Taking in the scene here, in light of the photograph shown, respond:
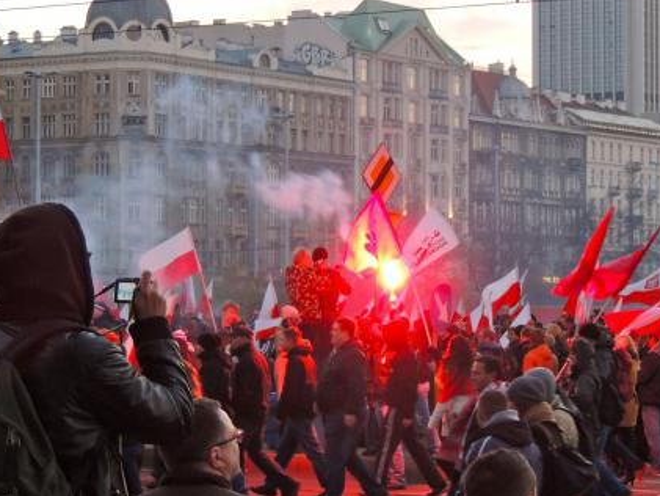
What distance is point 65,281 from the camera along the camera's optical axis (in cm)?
474

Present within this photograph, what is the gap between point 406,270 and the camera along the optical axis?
23274 mm

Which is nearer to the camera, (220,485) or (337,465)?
(220,485)

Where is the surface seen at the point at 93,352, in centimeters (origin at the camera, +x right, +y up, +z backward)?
(-53, -23, -465)

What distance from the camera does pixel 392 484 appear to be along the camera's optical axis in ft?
62.5

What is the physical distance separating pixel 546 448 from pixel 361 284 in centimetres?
1467

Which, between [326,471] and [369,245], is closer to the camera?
[326,471]

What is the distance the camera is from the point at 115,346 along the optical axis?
185 inches

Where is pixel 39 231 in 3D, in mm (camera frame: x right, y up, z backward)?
(-666, 38, -4755)

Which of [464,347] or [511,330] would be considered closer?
[464,347]

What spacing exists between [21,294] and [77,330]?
0.16m

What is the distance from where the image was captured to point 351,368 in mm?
16944

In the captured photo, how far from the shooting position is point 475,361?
13.6 m

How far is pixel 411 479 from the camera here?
19716 mm

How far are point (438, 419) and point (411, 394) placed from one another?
4.97ft

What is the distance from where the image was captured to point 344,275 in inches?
910

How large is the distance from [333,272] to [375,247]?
1169 millimetres

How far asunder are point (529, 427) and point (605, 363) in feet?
32.3

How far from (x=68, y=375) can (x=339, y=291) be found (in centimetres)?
1777

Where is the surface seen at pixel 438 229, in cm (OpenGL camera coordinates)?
(128, 21, -2441)

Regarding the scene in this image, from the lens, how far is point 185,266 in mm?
23078

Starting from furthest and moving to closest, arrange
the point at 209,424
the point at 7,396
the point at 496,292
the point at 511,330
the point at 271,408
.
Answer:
1. the point at 496,292
2. the point at 511,330
3. the point at 271,408
4. the point at 209,424
5. the point at 7,396

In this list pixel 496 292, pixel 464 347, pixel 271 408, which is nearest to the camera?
pixel 464 347
